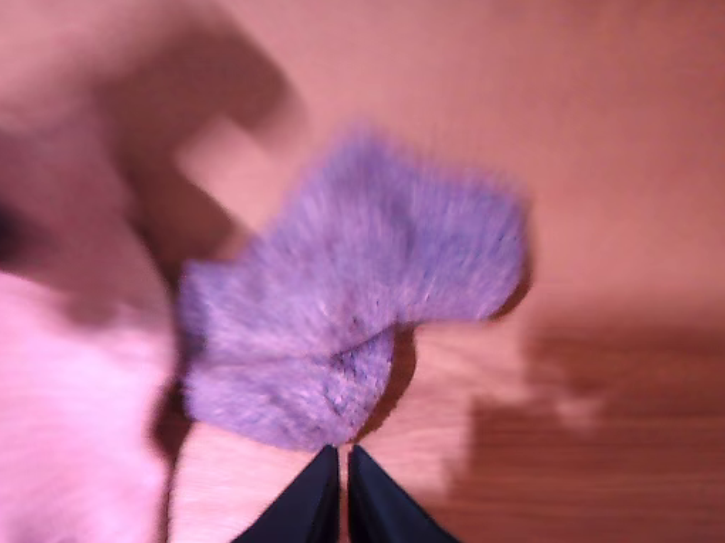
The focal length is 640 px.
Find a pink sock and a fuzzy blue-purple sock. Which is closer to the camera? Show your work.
Pink sock: pixel (26, 428), depth ≈ 26.4 cm
Fuzzy blue-purple sock: pixel (351, 313), depth ≈ 23.5 cm
Depths: 23.5 < 26.4
Answer: fuzzy blue-purple sock
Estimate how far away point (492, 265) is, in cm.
25.6
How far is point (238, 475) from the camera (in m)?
0.262
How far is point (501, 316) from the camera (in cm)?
27.2
